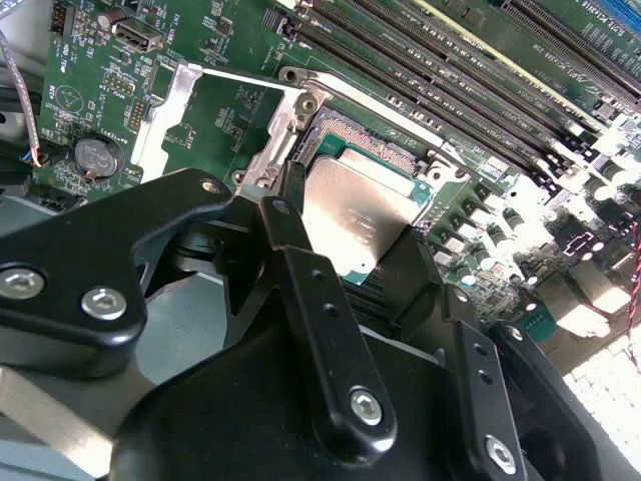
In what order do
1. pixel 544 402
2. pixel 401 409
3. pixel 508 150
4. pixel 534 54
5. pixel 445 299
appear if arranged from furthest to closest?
pixel 508 150 > pixel 534 54 > pixel 445 299 > pixel 544 402 > pixel 401 409

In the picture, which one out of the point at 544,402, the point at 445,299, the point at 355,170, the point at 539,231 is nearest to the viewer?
the point at 544,402

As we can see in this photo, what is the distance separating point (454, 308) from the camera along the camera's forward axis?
0.11 m

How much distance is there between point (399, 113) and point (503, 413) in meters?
0.14

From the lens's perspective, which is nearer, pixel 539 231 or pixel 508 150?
pixel 508 150

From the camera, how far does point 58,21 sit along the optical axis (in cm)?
15.8

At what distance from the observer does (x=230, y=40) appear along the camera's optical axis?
0.541 ft

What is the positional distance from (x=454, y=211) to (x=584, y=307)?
8.6cm

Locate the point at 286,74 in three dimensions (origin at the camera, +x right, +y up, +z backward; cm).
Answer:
(-1.4, 7.2, -17.3)

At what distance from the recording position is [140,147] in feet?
0.43

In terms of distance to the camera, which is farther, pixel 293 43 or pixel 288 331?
pixel 293 43

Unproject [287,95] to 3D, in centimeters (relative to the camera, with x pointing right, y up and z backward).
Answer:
(-1.3, 5.9, -16.4)

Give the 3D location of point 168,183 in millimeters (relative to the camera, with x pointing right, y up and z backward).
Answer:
(-37, 13, -96)

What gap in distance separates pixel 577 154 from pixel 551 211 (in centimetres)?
3.9

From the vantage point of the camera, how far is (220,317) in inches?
8.48

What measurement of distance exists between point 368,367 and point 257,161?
0.13 meters

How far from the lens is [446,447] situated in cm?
7.1

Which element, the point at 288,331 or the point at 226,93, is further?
the point at 226,93

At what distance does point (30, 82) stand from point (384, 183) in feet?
0.60

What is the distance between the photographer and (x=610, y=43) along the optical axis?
6.36 inches

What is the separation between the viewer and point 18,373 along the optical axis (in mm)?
56

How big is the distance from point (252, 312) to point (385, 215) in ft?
0.23

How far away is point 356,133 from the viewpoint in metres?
0.18
